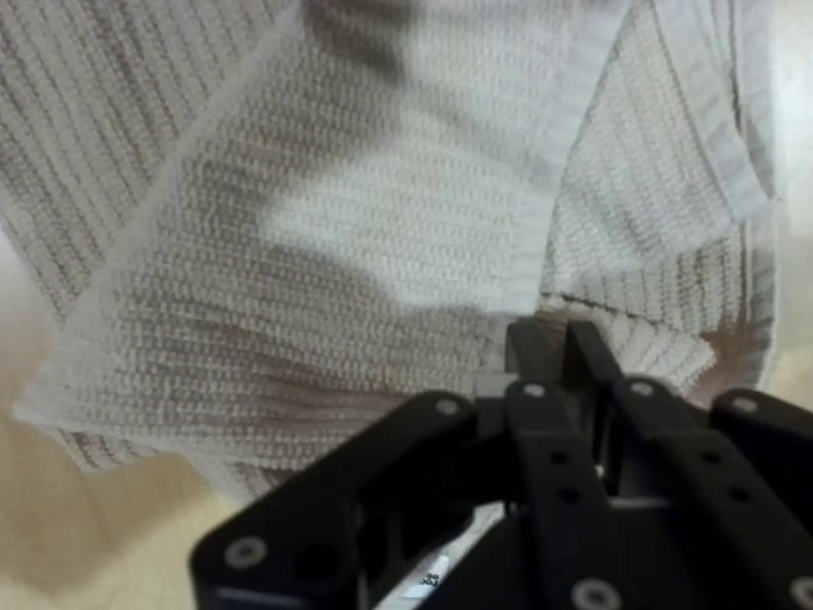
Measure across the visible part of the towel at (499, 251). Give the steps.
Real size ≈ 23.0 cm
Edge pixels: (15, 251), (774, 251)
Size in pixels = 774 - 15 = 759 px
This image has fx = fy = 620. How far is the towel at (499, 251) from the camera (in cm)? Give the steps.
Distance = focal length · real size / size in pixels = 620 · 23.0 / 759 = 18.8 cm
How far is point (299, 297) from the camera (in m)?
0.18
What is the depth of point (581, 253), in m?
0.19
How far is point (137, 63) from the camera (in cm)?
17.3
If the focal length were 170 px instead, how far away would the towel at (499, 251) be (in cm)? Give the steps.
Distance = focal length · real size / size in pixels = 170 · 23.0 / 759 = 5.2 cm
